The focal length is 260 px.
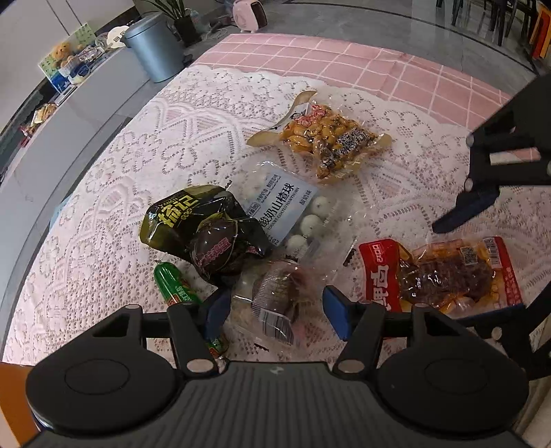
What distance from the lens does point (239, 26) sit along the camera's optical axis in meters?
1.294

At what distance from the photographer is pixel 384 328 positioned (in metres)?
0.089

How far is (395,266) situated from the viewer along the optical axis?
0.529ft

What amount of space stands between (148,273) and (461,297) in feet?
0.827

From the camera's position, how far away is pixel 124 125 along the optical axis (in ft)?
3.571

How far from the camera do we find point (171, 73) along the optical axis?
1.197 metres

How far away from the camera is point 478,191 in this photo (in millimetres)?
113

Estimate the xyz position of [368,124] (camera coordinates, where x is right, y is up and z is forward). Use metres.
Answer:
(0.092, 0.106, 0.231)

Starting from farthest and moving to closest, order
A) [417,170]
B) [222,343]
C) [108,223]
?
[108,223], [417,170], [222,343]

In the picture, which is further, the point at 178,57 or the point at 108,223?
the point at 178,57

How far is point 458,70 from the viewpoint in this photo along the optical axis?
831mm

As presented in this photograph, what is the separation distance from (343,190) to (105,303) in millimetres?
248

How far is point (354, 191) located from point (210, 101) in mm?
226

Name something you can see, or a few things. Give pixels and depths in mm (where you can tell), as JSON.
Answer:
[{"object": "white lace cloth", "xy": [144, 162]}, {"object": "green sausage", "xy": [172, 286], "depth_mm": 177}, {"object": "red-headed meat pack", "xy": [437, 272], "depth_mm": 150}, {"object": "yellow nut pouch", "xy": [327, 138], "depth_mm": 203}, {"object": "clear hawthorn-ball bag", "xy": [289, 210]}, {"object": "pink checked table", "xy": [378, 65], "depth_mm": 271}]

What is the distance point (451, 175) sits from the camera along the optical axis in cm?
19.0

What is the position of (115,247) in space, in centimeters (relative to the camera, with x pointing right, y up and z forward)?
(-16.9, -1.7, 23.1)

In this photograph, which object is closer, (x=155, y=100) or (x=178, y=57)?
(x=155, y=100)

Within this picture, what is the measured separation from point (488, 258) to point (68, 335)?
0.410 metres
